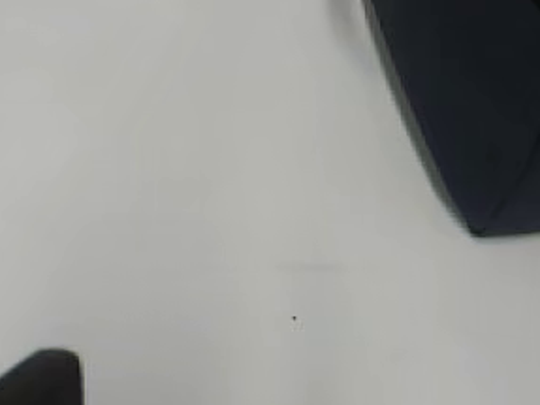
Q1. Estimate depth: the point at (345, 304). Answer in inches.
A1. 16.9

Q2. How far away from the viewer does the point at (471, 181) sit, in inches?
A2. 17.1

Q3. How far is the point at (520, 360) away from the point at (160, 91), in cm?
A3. 24.2

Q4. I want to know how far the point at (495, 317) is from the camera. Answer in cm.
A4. 42.1

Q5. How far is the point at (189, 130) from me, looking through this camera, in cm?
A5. 49.7

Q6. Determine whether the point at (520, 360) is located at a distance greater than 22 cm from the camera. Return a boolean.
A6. true

